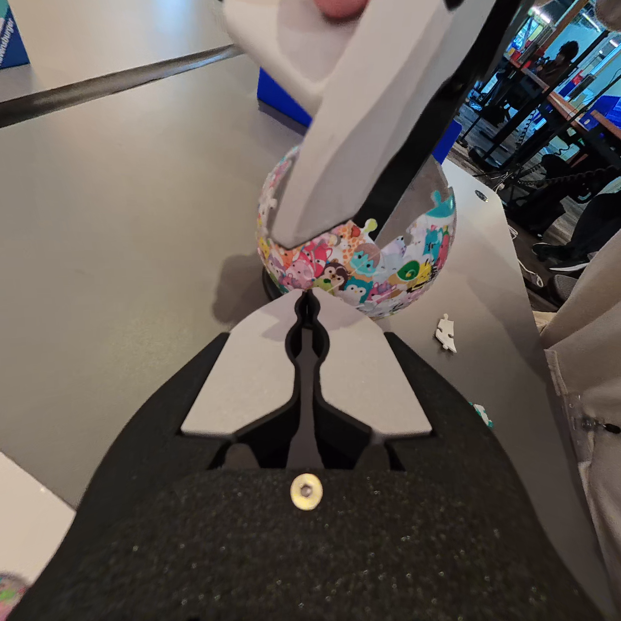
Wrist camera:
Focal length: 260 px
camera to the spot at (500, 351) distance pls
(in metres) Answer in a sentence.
The range from the camera to the spot at (500, 351) is 0.305 metres.

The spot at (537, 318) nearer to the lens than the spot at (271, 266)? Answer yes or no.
No

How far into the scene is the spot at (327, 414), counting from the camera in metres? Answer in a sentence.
The distance between the lens and the spot at (327, 414) is 0.069 metres.

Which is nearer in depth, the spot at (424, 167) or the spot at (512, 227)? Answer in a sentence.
The nearer to the camera, of the spot at (424, 167) and the spot at (512, 227), is the spot at (424, 167).

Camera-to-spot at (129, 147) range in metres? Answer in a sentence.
Looking through the camera, the spot at (129, 147) is about 0.234 metres away.

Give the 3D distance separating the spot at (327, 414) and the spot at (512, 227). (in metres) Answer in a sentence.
The Euclidean distance from the spot at (327, 414) to the spot at (512, 227) measures 3.346 metres.

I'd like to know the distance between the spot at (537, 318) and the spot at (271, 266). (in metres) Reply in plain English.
Straight-line distance, the spot at (537, 318) to the spot at (271, 266): 0.477 metres.

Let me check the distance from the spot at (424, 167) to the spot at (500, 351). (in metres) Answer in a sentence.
The spot at (500, 351) lies at a distance from the spot at (424, 167) of about 0.274 metres.

